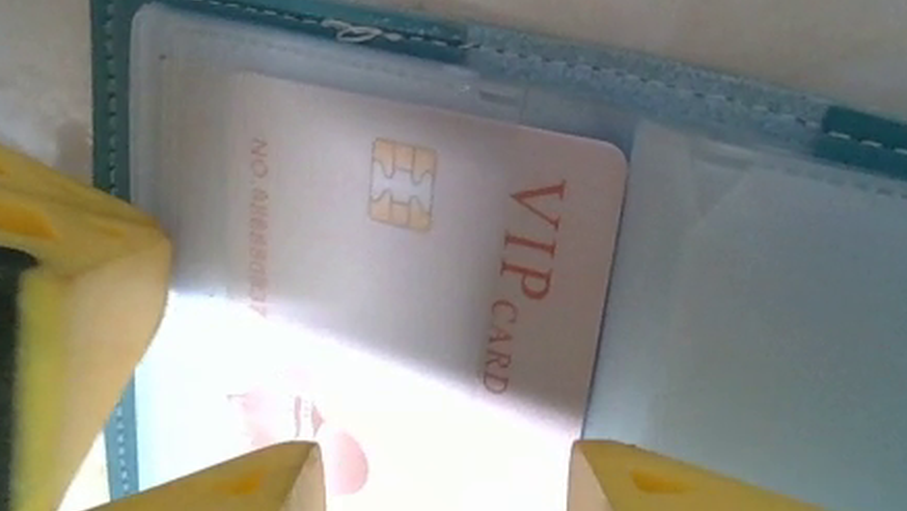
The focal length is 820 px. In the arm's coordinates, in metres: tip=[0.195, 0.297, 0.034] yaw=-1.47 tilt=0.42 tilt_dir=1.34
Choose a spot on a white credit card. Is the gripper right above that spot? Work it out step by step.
White credit card: pixel (397, 312)
Where the gripper would land: (502, 390)
Error right in the image ≈ -0.015 m
Error up in the image ≈ 0.009 m
Image right, in the arm's axes = (cos(yaw), sin(yaw)) = (cos(-1.47), sin(-1.47)) = (0.101, -0.995)
Image up, in the arm's axes = (-sin(yaw), cos(yaw)) = (0.995, 0.101)
Move = error right · image right + error up · image up = -0.015 · (0.101, -0.995) + 0.009 · (0.995, 0.101) = (0.007, 0.016) m
Target = tip + move = (0.195, 0.297) + (0.007, 0.016) = (0.202, 0.313) m
Length of the move = √(0.007² + 0.016²) = 0.017 m
Lined up (within 0.02 m)? 0.017 < 0.02, so yes
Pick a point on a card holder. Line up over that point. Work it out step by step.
Card holder: pixel (860, 298)
Where the gripper would land: (502, 390)
Error right in the image ≈ 0.041 m
Error up in the image ≈ 0.020 m
Image right, in the arm's axes = (cos(yaw), sin(yaw)) = (cos(-1.47), sin(-1.47)) = (0.101, -0.995)
Image up, in the arm's axes = (-sin(yaw), cos(yaw)) = (0.995, 0.101)
Move = error right · image right + error up · image up = 0.041 · (0.101, -0.995) + 0.020 · (0.995, 0.101) = (0.024, -0.039) m
Target = tip + move = (0.195, 0.297) + (0.024, -0.039) = (0.219, 0.258) m
Length of the move = √(0.024² + (-0.039)²) = 0.046 m
Already lined up (within 0.02 m)? 0.046 ≥ 0.02, so no
